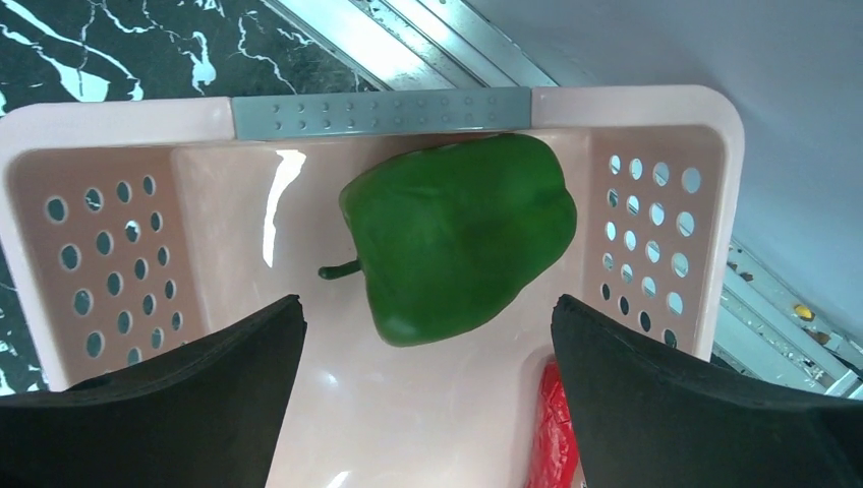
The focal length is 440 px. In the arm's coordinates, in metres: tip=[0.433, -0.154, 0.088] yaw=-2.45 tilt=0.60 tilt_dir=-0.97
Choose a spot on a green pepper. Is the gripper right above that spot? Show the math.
Green pepper: at (459, 210)
Where the gripper would land: (425, 300)
Offset right in the image ≈ 0.011 m
Offset up in the image ≈ 0.031 m
Image right, in the arm's axes = (cos(yaw), sin(yaw)) = (cos(-2.45), sin(-2.45)) = (-0.770, -0.638)
Image up, in the arm's axes = (-sin(yaw), cos(yaw)) = (0.638, -0.770)
Move = offset right · image right + offset up · image up = 0.011 · (-0.770, -0.638) + 0.031 · (0.638, -0.770) = (0.011, -0.031) m
Target = tip + move = (0.433, -0.154) + (0.011, -0.031) = (0.444, -0.185) m
Distance to move = √(0.011² + (-0.031)²) = 0.033 m
Lined up (within 0.02 m)? 0.033 ≥ 0.02, so no
